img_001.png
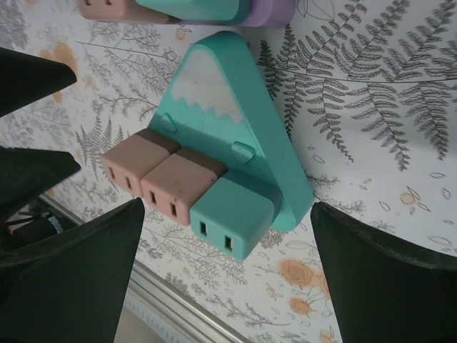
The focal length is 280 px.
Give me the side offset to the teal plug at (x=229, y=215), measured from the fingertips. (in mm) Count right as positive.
+2
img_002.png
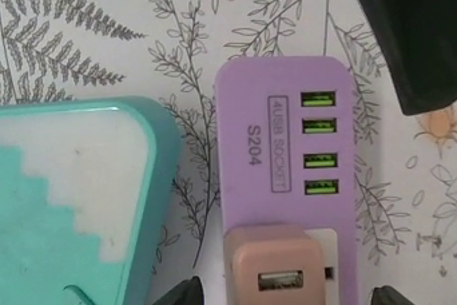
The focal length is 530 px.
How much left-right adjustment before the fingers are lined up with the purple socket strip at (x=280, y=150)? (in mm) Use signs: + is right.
-3
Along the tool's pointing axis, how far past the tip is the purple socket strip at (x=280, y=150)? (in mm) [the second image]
59
